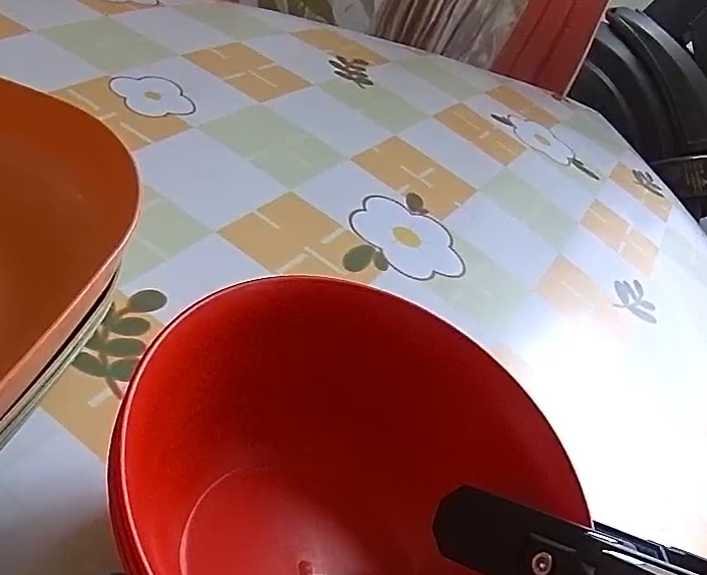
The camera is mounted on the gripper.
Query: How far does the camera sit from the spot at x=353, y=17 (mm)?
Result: 691 millimetres
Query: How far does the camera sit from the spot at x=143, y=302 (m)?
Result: 0.246 metres
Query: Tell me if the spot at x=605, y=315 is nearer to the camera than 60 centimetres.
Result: yes
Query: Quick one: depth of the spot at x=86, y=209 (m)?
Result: 0.199 metres
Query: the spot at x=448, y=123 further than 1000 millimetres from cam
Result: no
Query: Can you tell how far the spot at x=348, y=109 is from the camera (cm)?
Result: 42.4 centimetres
